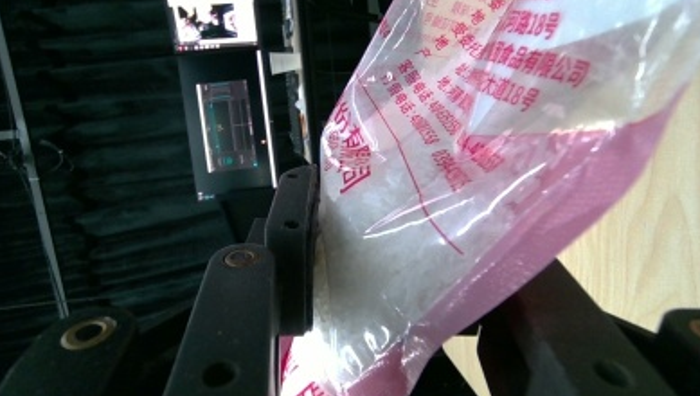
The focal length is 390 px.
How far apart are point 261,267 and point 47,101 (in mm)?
2717

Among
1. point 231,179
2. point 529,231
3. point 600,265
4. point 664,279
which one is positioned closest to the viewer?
point 529,231

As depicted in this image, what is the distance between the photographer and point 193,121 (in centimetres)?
177.8

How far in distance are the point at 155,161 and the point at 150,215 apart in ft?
1.08

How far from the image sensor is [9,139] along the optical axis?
7.005ft

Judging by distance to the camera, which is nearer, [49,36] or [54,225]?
[49,36]

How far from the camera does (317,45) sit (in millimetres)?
2073

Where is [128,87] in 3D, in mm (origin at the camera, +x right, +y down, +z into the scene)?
(-1249, -625, 2159)

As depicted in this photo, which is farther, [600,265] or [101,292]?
[101,292]

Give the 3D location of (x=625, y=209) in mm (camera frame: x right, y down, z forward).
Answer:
(178, 8, 256)

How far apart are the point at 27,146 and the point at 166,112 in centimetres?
81.0

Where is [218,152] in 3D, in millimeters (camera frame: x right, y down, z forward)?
(-615, -215, 1812)

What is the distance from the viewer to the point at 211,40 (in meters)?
1.71

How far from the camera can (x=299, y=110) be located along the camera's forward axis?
58.53 inches

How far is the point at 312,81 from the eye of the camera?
4.377ft

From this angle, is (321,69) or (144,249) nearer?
(321,69)

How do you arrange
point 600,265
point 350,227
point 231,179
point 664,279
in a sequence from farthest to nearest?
point 231,179 → point 600,265 → point 664,279 → point 350,227

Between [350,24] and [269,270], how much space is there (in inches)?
86.88

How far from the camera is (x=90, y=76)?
83.88 inches

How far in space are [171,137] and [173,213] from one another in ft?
1.48

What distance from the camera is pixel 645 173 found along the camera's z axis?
239 mm

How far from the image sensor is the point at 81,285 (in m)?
2.33

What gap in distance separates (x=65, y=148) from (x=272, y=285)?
268.5cm
